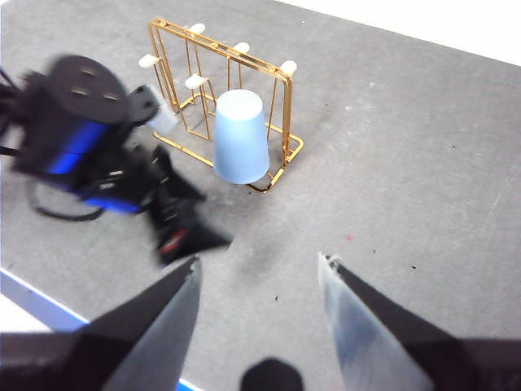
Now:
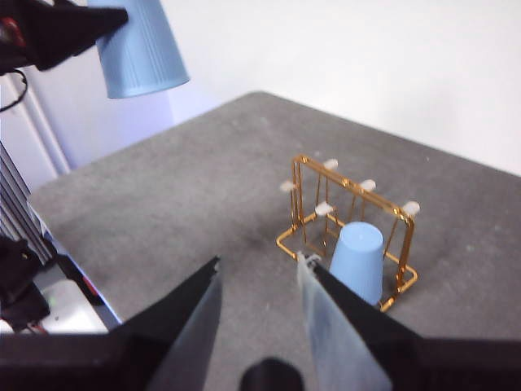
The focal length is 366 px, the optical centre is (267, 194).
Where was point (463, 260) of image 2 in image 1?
[343, 120]
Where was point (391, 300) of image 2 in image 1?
[281, 170]
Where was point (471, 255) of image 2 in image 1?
[350, 114]
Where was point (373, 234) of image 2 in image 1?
[251, 99]
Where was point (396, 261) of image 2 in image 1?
[281, 132]
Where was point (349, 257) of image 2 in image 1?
[230, 130]
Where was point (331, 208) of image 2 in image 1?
[204, 80]
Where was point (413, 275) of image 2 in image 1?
[299, 143]
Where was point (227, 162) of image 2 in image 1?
[75, 49]
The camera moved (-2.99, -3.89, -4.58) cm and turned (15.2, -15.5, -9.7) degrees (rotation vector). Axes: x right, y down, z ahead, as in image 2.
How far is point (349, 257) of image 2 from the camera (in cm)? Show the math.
In image 1: (230, 130)
Lens distortion: small
Corrected for the turn = (230, 130) rotated by (-15.2, 15.5, 9.7) degrees = (333, 231)
Disparity in y = 231 - 257 = -26 px
Pixels from centre = 231 - 194 = 37 px
Depth = (focal length * move down - pixels from centre * move ahead) / disparity = (366 * (-3.89) - 37 * (-4.58)) / (-26) = (-1423.74 - (-169.46)) / (-26) = -1254.28 / (-26) = 48.2 cm
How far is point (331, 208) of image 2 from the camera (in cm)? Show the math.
In image 1: (204, 80)
Lens distortion: small
Corrected for the turn = (204, 80) rotated by (-15.2, 15.5, 9.7) degrees = (316, 181)
Disparity in y = 181 - 208 = -27 px
Pixels from centre = 181 - 194 = -13 px
Depth = (focal length * move down - pixels from centre * move ahead) / disparity = (366 * (-3.89) - (-13) * (-4.58)) / (-27) = (-1423.74 - 59.54) / (-27) = -1483.28 / (-27) = 54.9 cm
